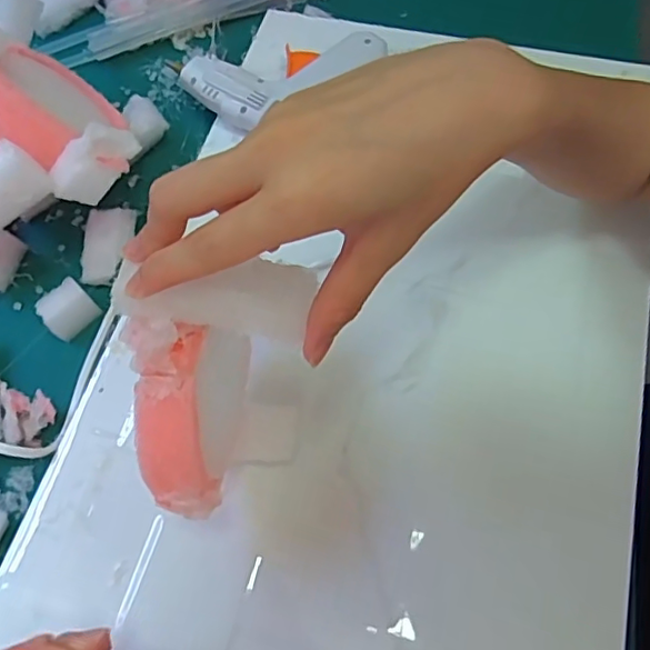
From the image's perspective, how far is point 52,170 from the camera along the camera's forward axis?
33.6 centimetres

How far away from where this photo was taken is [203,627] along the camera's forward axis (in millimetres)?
314

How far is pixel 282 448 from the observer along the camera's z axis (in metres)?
0.341

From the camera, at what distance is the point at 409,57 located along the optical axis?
195 millimetres

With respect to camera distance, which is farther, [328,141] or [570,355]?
[570,355]

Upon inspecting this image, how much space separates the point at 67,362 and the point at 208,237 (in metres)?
0.226

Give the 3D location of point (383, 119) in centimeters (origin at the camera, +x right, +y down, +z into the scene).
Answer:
(1.8, -6.4, 18.4)

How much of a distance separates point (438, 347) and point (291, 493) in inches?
4.47

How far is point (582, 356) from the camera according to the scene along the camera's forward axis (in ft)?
1.158

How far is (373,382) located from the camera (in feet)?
1.165

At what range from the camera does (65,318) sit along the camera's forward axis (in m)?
0.374

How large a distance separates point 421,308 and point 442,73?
0.192 metres

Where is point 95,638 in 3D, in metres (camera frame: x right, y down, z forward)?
(-0.093, 0.123, 0.262)

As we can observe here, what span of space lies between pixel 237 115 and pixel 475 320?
0.681 feet

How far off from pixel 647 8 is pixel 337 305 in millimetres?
1173

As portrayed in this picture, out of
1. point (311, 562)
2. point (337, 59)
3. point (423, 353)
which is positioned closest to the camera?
point (311, 562)

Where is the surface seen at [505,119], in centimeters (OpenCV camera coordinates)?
(5.7, -6.6, 19.3)

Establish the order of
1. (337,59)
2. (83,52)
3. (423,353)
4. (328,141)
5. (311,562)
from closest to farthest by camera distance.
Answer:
(328,141), (311,562), (423,353), (337,59), (83,52)

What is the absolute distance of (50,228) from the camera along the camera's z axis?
0.420 m

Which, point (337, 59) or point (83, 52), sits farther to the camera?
point (83, 52)

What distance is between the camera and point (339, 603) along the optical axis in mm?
317

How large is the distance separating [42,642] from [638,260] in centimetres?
35.7
